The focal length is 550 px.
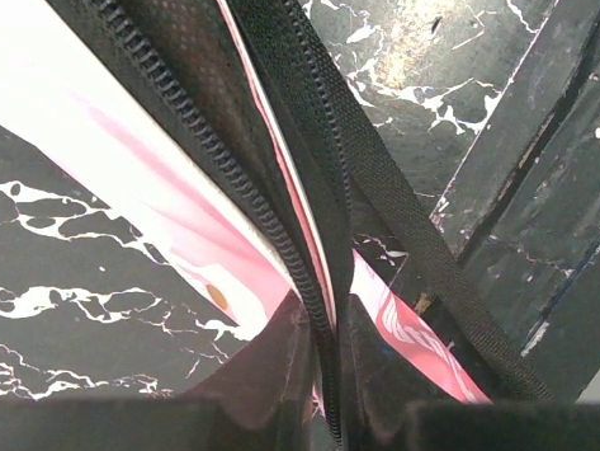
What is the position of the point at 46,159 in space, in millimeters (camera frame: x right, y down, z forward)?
(-123, -32, 275)

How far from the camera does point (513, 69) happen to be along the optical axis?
267mm

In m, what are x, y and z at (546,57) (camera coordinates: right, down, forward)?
(0.123, -0.083, 0.267)

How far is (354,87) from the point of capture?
0.877ft

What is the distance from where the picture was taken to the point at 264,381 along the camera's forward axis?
0.279 ft

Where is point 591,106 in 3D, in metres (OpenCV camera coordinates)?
(0.153, -0.062, 0.279)

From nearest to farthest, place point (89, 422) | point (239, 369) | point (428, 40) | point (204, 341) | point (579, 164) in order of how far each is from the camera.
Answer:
point (89, 422), point (239, 369), point (428, 40), point (579, 164), point (204, 341)

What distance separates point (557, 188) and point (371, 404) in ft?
0.861

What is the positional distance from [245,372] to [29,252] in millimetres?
243

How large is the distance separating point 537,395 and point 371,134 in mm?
202

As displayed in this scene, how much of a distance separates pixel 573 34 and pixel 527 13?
0.029m

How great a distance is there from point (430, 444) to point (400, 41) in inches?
9.94

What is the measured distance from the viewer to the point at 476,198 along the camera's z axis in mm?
296

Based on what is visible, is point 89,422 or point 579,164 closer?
point 89,422

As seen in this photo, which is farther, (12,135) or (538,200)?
(538,200)

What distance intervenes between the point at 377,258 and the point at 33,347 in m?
0.199

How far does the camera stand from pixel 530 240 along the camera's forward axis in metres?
0.306

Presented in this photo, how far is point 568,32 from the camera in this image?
0.263 metres

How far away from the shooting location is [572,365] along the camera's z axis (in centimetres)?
33.5

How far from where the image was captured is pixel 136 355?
0.320m

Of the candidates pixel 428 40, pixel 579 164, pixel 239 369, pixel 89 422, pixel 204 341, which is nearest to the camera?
pixel 89 422

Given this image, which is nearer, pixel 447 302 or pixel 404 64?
pixel 404 64

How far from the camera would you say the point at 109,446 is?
0.033m
